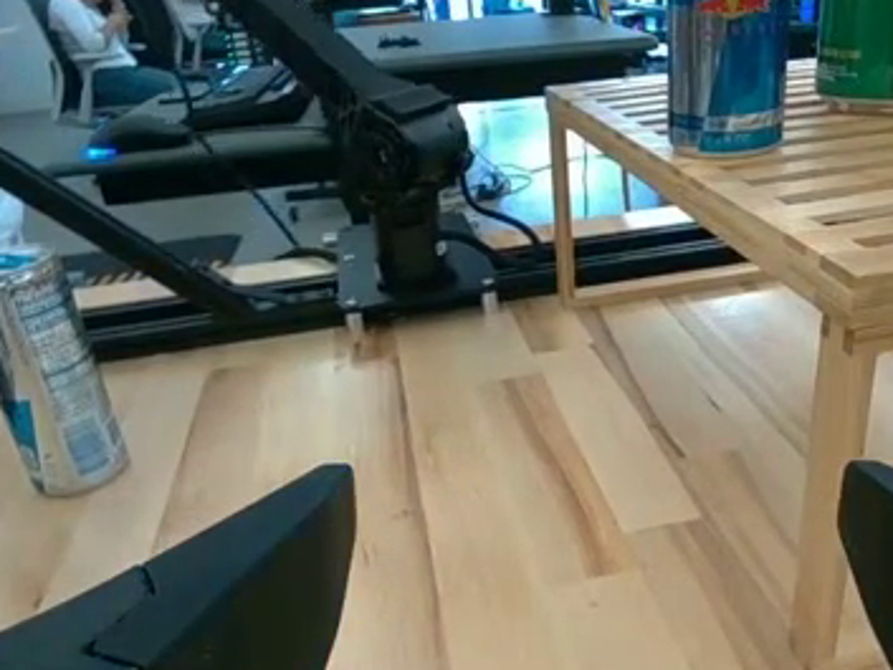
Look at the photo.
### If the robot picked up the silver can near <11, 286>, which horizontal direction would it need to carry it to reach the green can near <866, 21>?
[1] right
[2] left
1

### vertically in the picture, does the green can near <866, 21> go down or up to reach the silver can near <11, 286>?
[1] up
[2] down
2

